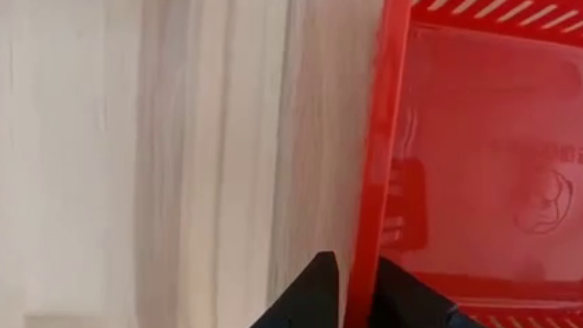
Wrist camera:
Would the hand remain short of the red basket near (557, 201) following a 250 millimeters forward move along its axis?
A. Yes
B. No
B. No
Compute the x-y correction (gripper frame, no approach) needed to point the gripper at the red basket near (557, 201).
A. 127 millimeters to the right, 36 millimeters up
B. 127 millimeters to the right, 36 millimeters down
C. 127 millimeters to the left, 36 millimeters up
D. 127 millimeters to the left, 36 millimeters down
B. 127 millimeters to the right, 36 millimeters down
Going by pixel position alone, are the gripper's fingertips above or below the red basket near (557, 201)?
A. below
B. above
A. below
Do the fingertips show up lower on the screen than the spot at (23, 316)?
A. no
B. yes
A. no
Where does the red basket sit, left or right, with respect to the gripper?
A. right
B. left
A. right
